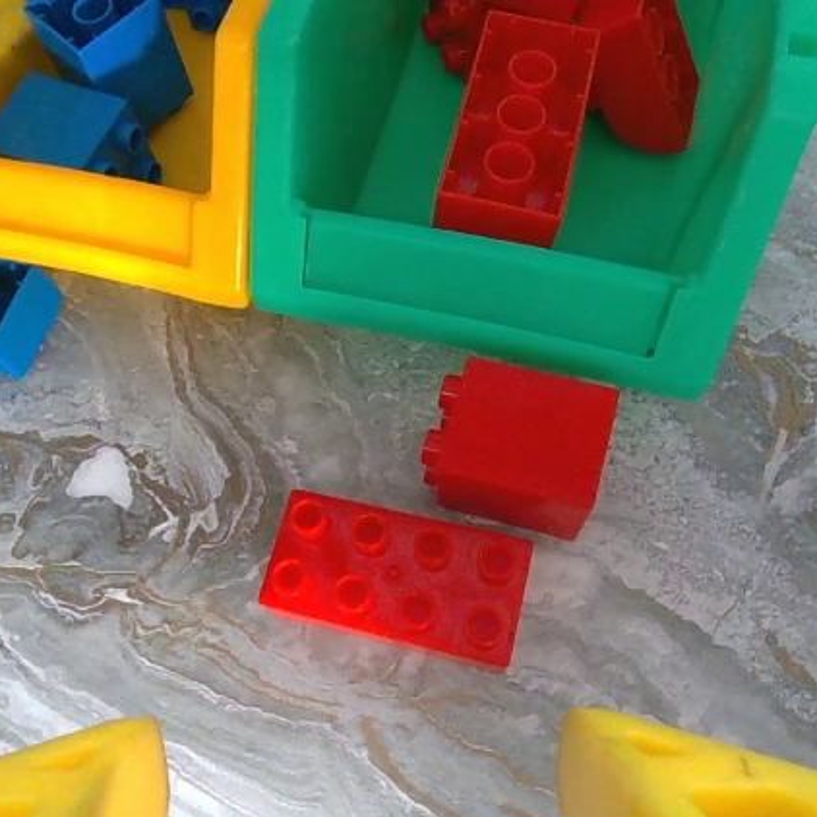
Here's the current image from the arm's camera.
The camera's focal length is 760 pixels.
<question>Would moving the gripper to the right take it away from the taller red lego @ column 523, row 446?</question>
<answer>nope</answer>
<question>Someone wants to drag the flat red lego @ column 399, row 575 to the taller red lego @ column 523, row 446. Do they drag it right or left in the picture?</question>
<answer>right</answer>
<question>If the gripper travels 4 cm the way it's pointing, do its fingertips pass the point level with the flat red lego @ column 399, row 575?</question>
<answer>nope</answer>
